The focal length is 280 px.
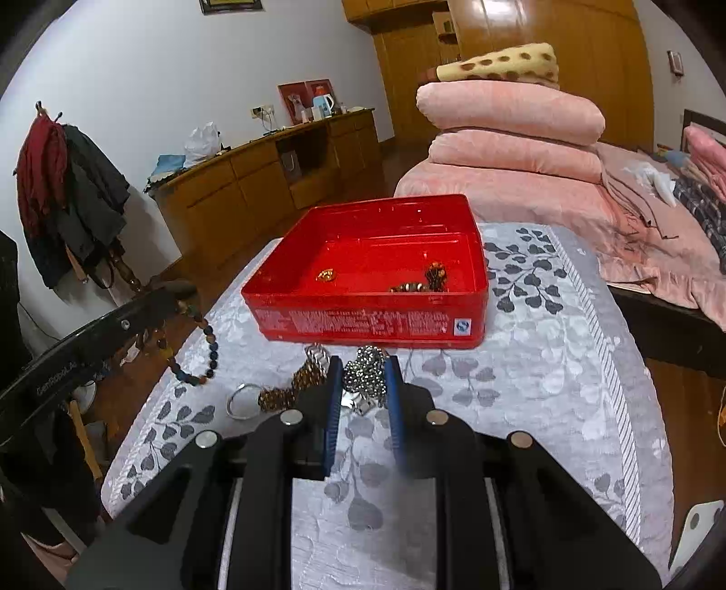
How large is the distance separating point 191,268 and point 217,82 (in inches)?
57.81

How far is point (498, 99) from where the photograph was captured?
617 mm

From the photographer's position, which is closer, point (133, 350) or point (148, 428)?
point (148, 428)

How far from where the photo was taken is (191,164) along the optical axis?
4.292 feet

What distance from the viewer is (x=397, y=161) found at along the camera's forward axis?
2784 millimetres

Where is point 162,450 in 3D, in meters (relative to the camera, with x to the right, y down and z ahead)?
(-0.213, 0.162, 0.204)

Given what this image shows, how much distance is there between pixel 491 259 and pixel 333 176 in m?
2.050

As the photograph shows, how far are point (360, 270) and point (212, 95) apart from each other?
2153mm

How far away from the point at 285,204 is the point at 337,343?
1770 mm

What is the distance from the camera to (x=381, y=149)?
3.230 m

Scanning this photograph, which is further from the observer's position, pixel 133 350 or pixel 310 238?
pixel 133 350

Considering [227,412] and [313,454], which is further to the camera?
[227,412]

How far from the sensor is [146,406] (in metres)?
0.252

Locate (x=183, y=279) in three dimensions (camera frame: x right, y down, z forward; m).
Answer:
(-1.241, -0.127, 1.626)

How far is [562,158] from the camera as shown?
0.627 metres

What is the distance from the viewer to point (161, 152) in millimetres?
1309

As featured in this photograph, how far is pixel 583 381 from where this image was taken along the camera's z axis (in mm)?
183

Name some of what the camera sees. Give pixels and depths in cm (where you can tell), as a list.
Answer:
- bronze beaded chain (291,391)
- silver chain (366,375)
- plain silver bangle (243,402)
- desk (568,364): 20.1 cm
- brown beaded string (437,278)
